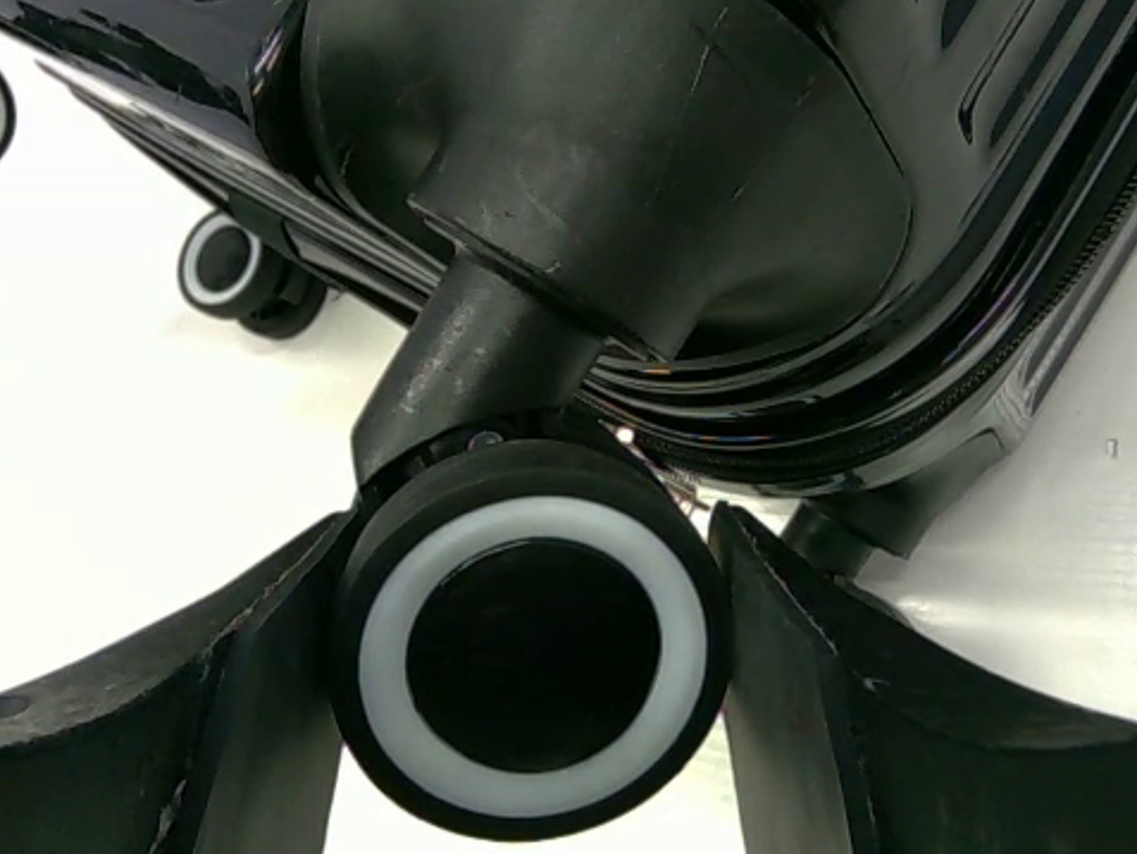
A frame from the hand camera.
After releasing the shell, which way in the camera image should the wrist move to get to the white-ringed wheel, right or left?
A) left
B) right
A
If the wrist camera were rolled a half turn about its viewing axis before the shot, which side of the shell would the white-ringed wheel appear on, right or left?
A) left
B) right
B
